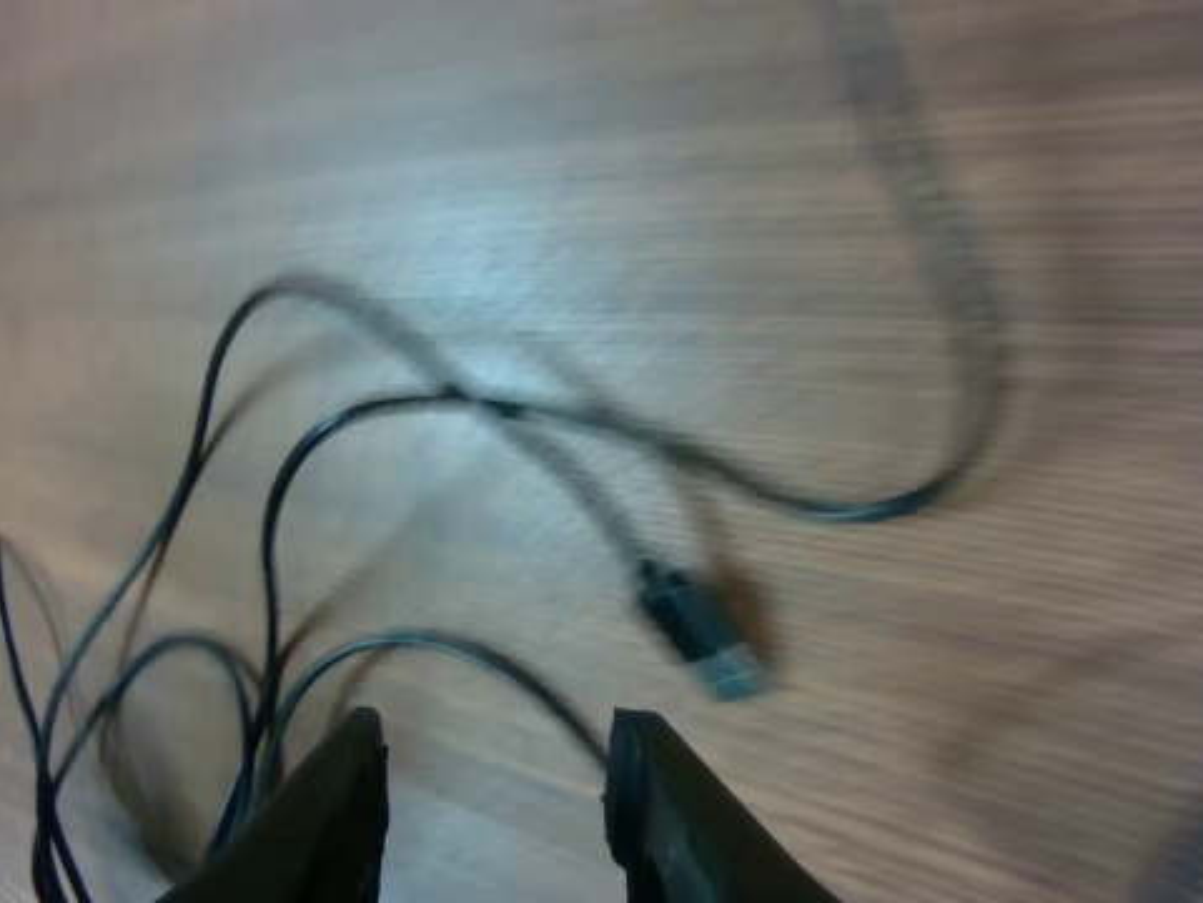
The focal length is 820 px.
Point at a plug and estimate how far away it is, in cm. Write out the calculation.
Pixel: (680, 605)
Edge pixels: (646, 563), (750, 694)
Size in pixels = √((750 - 646)² + (694 - 563)²) = 167 px
Real size ≈ 3.5 cm
Depth = focal length · real size / size in pixels = 820 · 3.5 / 167 = 17.2 cm
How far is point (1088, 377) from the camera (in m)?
0.14
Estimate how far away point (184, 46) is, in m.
0.27
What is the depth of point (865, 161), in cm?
16.1
